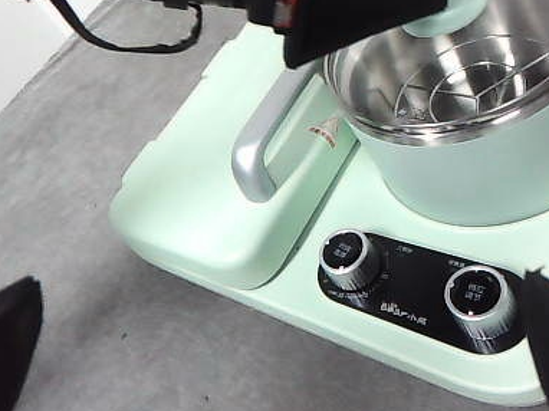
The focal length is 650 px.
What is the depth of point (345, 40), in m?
0.335
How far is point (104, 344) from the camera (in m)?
0.542
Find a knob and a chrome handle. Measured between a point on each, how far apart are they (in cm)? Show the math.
Knob: at (349, 257), depth ~ 38.9 cm
Chrome handle: at (247, 160), depth ~ 42.0 cm
Offset across the image ~ 8.5 cm
Depth offset = 42.0 - 38.9 = 3.1 cm
Straight-line distance = sqrt(offset across the image**2 + depth offset**2) = sqrt(8.5**2 + 3.1**2) = 9.0 cm
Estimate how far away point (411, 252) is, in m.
0.391
